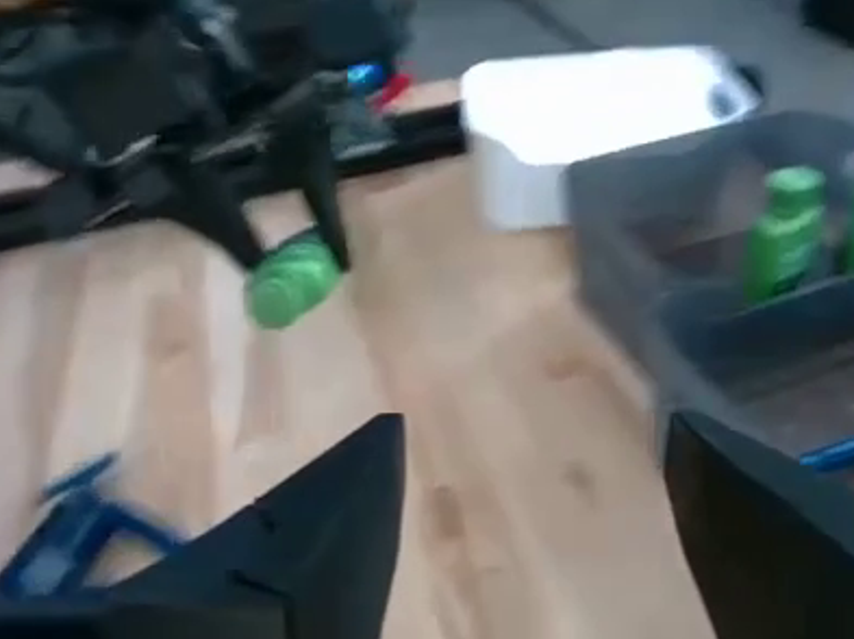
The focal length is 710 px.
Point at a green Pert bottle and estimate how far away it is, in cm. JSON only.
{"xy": [783, 237], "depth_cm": 36.3}
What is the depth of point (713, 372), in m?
0.362
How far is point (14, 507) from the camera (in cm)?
35.3
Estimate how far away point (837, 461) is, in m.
0.323
